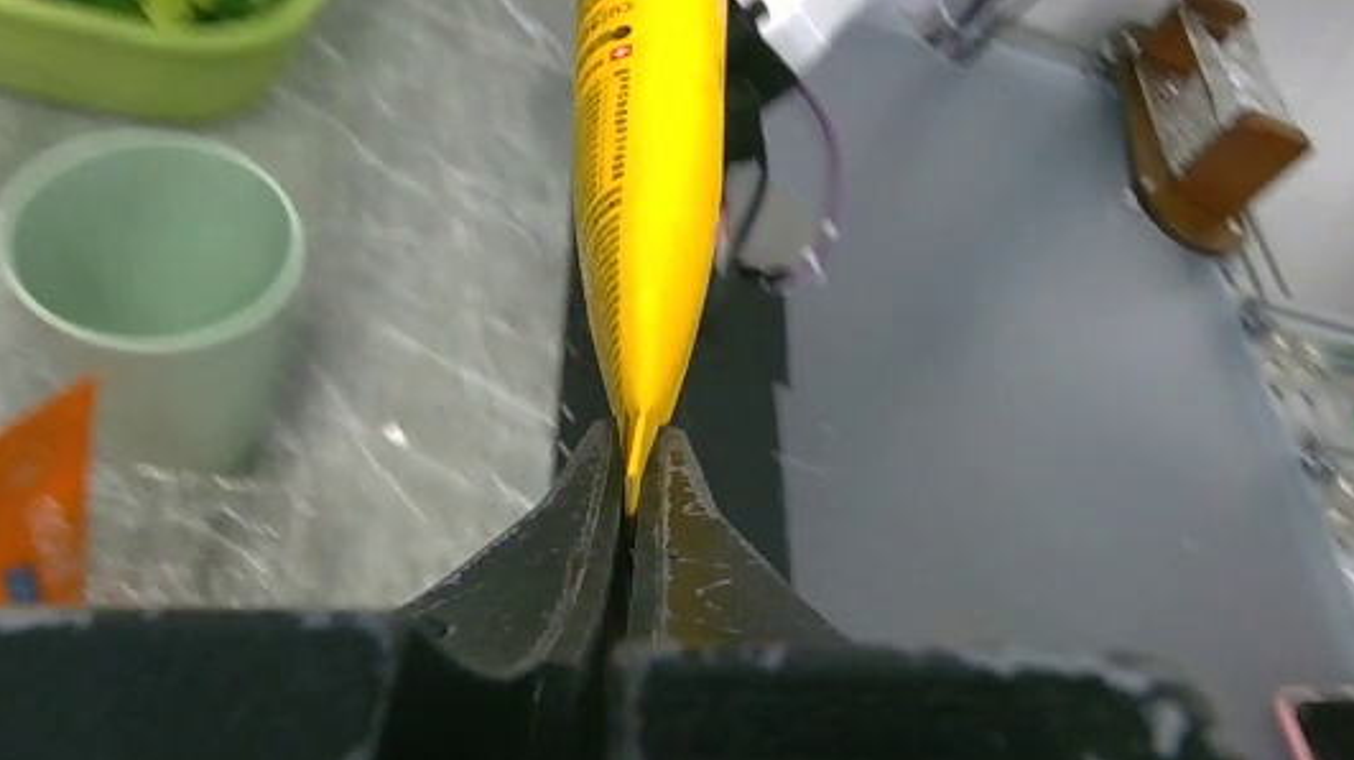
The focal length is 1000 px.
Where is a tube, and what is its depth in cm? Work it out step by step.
Position in the image: (646, 144)
Endpoints: (575, 187), (725, 187)
Span in the image = 725 - 575 = 150 px
Physical span: about 2.4 cm
Distance from the camera = focal length * physical span / span in the image = 1000 * 2.4 / 150 = 16.0 cm
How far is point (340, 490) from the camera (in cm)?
42.6
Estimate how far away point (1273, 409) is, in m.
0.685
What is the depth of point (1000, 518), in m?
0.540
